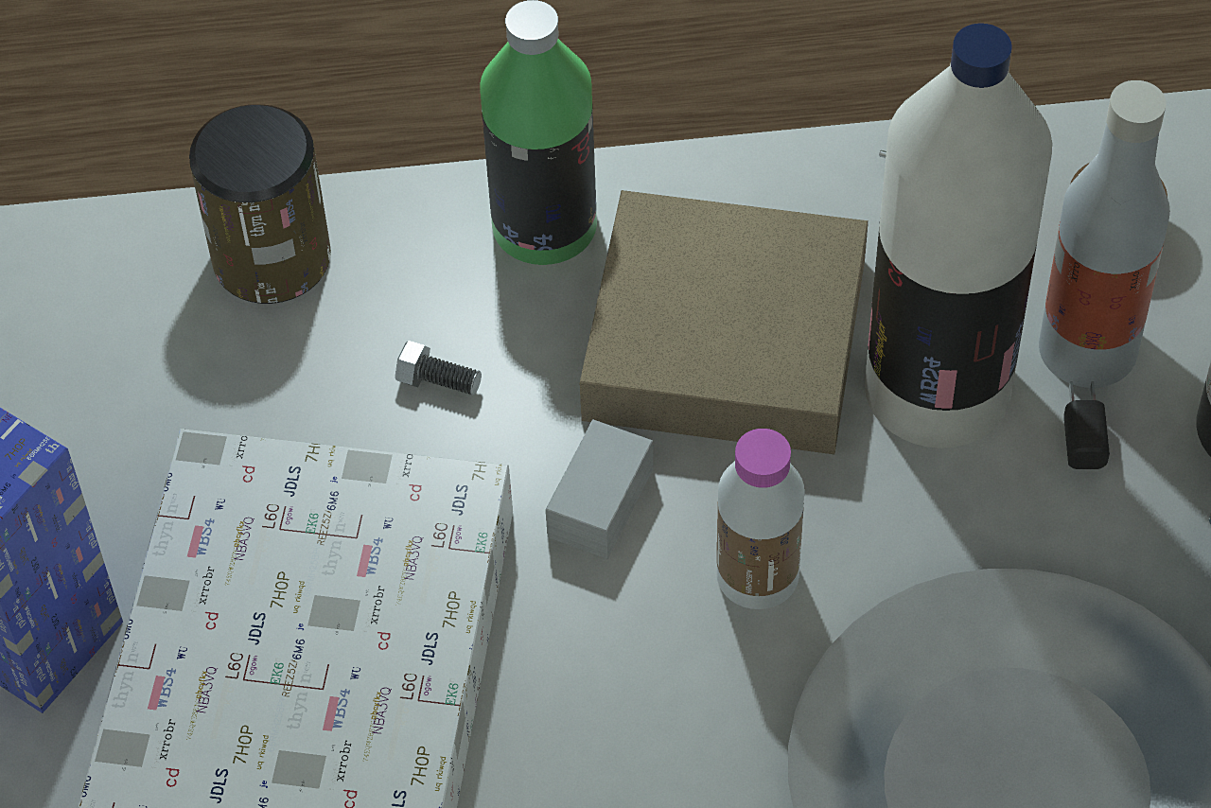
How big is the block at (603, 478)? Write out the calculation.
Actual size: about 7.4 cm
Edge pixels: (570, 545), (628, 432)
Size in pixels = sqrt((628 - 570)^2 + (545 - 432)^2) = 127 px
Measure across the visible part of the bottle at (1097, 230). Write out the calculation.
Actual size: about 5.9 cm
Edge pixels: (1060, 224), (1163, 243)
Size in pixels = sqrt((1163 - 1060)^2 + (243 - 224)^2) = 105 px
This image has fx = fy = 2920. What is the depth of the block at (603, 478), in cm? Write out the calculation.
Distance from the camera = focal length * actual size / size in pixels = 2920 * 7.4 / 127 = 170.1 cm
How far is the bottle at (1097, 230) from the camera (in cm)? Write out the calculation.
Distance from the camera = focal length * actual size / size in pixels = 2920 * 5.9 / 105 = 164.1 cm
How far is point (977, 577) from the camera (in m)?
1.65
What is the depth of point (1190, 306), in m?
1.78
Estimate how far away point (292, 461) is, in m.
1.67
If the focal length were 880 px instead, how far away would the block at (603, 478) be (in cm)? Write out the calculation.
Distance from the camera = focal length * actual size / size in pixels = 880 * 7.4 / 127 = 51.3 cm
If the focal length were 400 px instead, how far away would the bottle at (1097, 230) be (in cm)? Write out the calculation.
Distance from the camera = focal length * actual size / size in pixels = 400 * 5.9 / 105 = 22.5 cm
